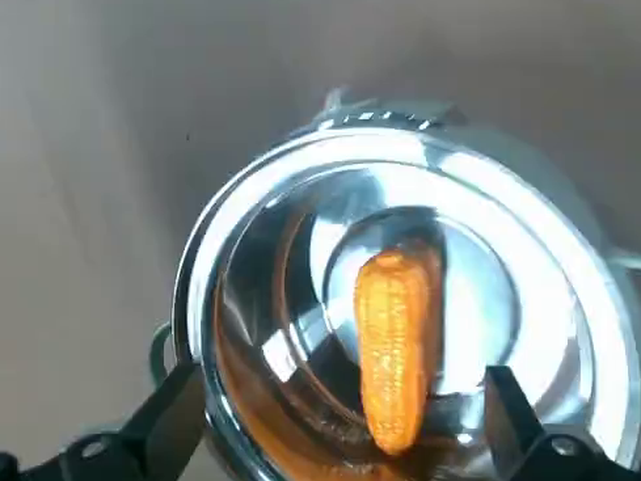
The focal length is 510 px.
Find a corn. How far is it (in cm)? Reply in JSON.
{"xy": [392, 345], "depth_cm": 29.4}
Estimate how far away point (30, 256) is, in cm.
50.1
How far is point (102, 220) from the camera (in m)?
0.465
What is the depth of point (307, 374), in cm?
34.1
